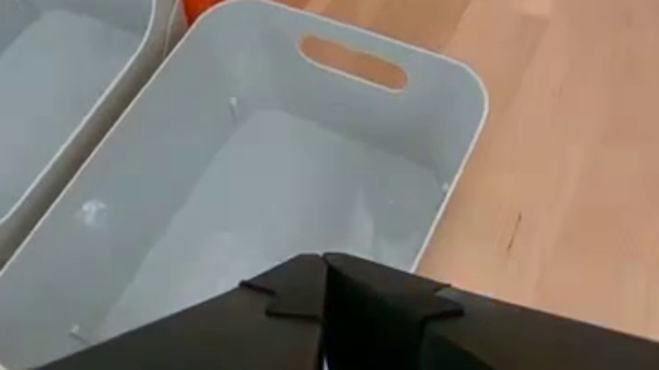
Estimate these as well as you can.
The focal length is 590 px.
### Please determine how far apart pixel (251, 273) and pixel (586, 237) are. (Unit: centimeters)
About 16.2 centimetres.

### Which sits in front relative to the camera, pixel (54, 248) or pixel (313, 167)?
Pixel (54, 248).

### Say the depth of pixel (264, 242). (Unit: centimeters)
About 30.1 centimetres.

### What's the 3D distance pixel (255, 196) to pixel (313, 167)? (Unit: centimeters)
About 3.6 centimetres.

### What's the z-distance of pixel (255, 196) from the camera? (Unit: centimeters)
About 31.5 centimetres.

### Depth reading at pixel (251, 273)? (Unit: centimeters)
About 29.2 centimetres.

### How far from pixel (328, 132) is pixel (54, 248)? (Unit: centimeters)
About 15.9 centimetres.

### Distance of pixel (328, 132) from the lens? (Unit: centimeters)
About 33.4 centimetres.

